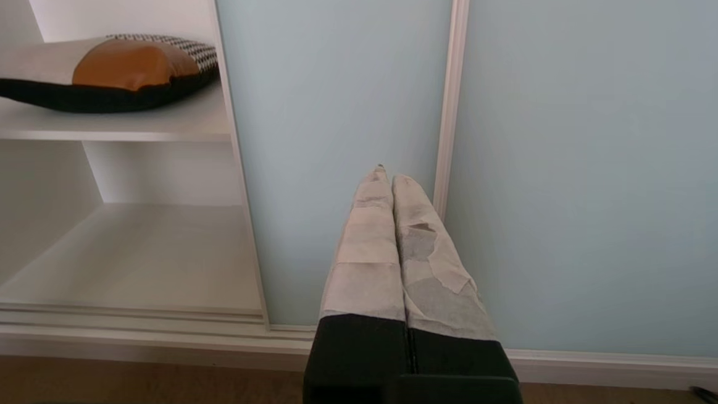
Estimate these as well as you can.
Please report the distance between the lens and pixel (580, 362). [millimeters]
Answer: Roughly 776 millimeters.
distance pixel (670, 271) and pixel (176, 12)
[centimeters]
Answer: Roughly 117.4 centimeters.
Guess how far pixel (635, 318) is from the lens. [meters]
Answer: Roughly 0.736 meters.
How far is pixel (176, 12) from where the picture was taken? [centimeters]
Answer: Roughly 96.6 centimeters.
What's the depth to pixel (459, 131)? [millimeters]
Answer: Roughly 586 millimeters.
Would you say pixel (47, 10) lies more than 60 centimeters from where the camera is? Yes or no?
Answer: Yes.
